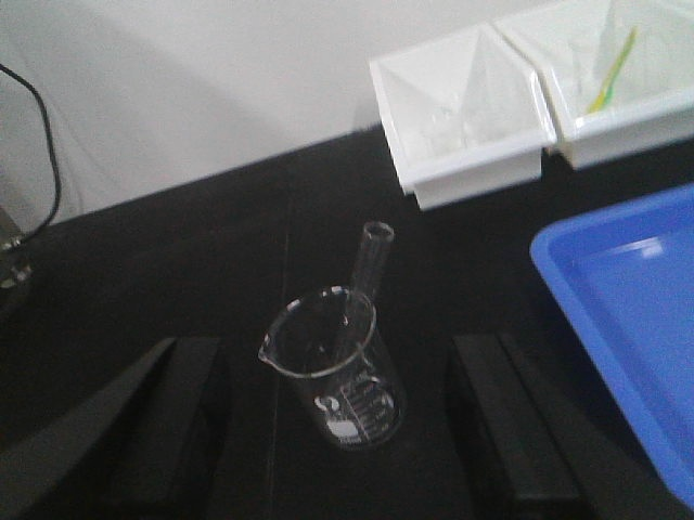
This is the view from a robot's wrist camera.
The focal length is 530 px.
- front-most of the surface at (418, 295), the surface at (191, 220): surface at (418, 295)
- the surface at (497, 196)/the surface at (56, 243) farther from lens: surface at (56, 243)
- the surface at (418, 295) ↔ the surface at (191, 220) distance (millimetres): 390
- the surface at (165, 326) distance to camera (millimetres): 584
- the surface at (608, 386) compared to the surface at (645, 138), nearer: surface at (608, 386)
- the surface at (56, 243) ↔ the surface at (165, 326) distance (millimetres): 370
